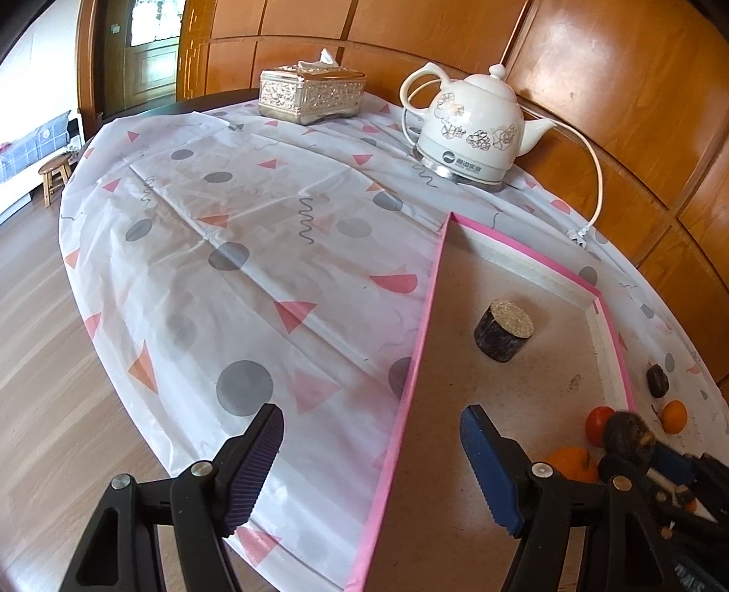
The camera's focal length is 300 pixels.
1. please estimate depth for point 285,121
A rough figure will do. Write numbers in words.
four hundred twenty millimetres
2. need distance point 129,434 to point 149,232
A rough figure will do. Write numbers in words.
one hundred fifty-six millimetres
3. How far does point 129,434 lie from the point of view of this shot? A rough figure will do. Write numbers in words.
one hundred twenty-seven millimetres
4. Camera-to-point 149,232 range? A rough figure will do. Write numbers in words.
one hundred ninety-seven millimetres
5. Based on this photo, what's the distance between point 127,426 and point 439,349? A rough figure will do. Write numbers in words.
two hundred four millimetres
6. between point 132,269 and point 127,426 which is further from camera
point 132,269
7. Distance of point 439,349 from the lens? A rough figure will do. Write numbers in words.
one hundred eighty millimetres
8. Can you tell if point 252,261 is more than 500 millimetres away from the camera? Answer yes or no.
no
